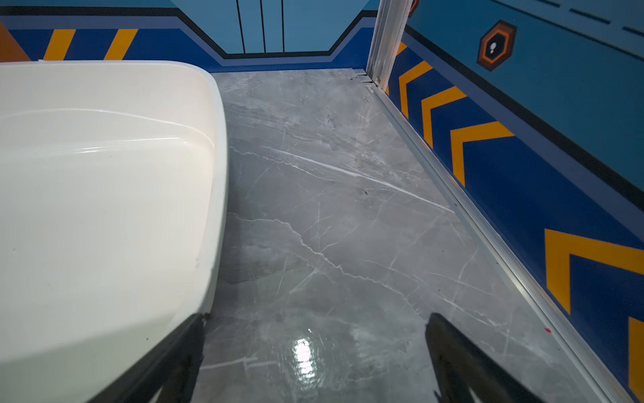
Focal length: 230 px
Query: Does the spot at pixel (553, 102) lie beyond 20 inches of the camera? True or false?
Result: False.
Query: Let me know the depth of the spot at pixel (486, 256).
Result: It's 8.8 inches away.
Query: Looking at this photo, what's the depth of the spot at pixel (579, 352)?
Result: The depth is 7.5 inches.
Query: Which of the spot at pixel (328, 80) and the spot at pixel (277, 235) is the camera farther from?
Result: The spot at pixel (328, 80) is further.
